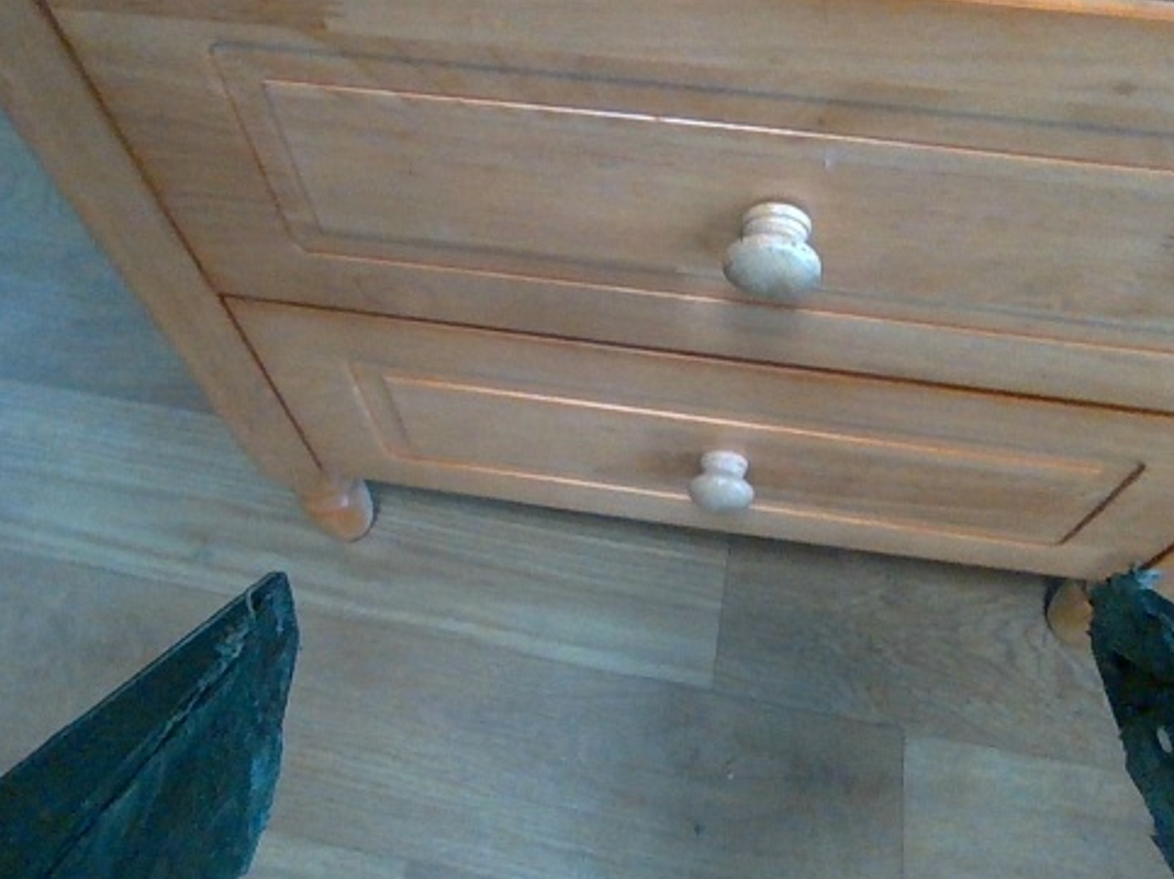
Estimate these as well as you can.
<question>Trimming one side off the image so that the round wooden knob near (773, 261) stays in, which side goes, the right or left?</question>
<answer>Left</answer>
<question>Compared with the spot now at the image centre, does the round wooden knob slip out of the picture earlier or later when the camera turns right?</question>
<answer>Later</answer>
